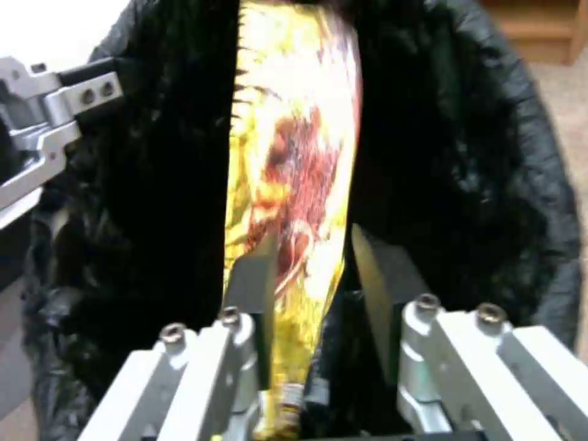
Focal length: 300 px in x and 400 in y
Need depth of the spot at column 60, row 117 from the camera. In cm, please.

14.1 cm

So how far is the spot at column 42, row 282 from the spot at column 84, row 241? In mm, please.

24 mm

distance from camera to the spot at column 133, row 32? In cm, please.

18.1 cm

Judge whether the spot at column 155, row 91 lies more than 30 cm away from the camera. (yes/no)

no

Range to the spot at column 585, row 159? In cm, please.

56.5 cm

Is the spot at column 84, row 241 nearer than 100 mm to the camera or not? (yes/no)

no

